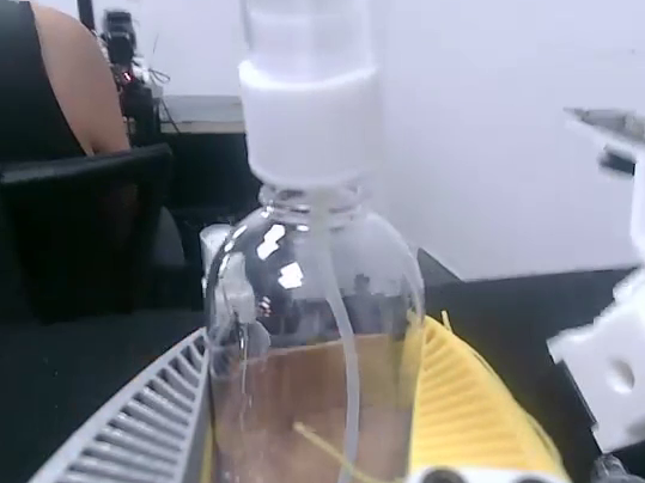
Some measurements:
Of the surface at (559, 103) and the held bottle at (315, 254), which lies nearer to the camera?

The held bottle at (315, 254)

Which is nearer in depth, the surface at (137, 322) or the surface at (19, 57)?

The surface at (137, 322)

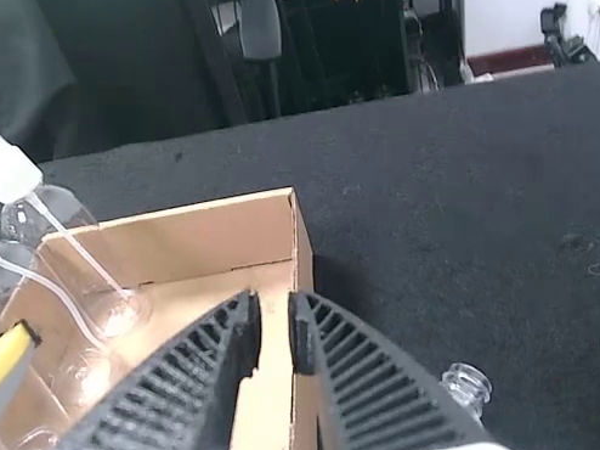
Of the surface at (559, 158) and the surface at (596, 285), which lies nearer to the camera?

The surface at (596, 285)

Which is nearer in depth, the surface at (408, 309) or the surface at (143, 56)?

The surface at (408, 309)

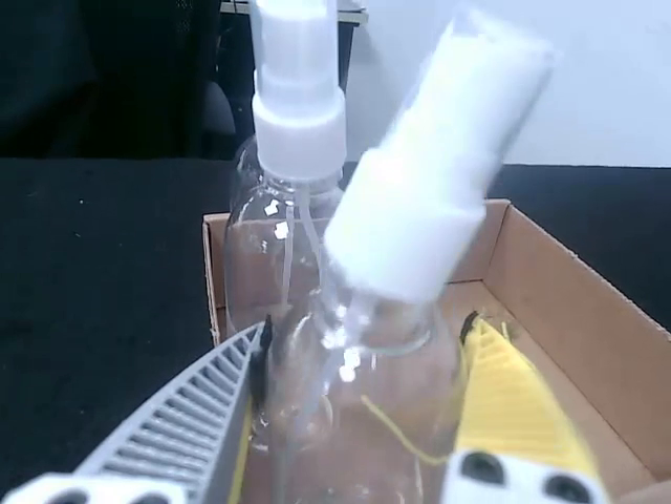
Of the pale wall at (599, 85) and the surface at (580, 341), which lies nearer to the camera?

The surface at (580, 341)

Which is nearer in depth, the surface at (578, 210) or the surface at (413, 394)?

The surface at (413, 394)

